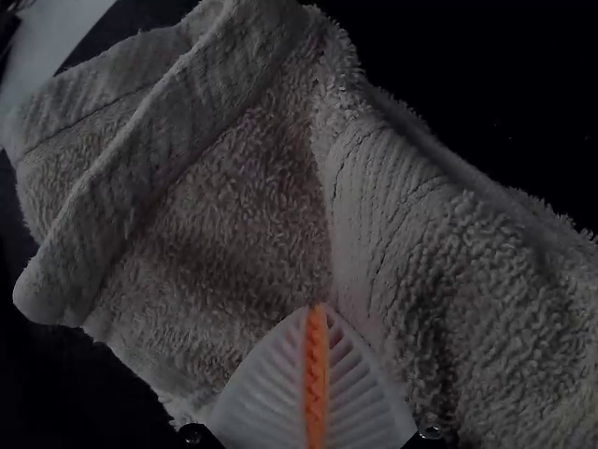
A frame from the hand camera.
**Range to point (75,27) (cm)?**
The camera sees point (75,27) at a depth of 35.4 cm.

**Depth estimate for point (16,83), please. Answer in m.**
The distance between the lens and point (16,83) is 0.382 m.

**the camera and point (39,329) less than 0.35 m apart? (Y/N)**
Y

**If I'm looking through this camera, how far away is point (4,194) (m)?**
The depth of point (4,194) is 0.309 m.

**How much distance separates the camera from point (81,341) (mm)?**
The distance from the camera to point (81,341) is 186 mm.

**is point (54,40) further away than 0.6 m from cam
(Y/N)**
N

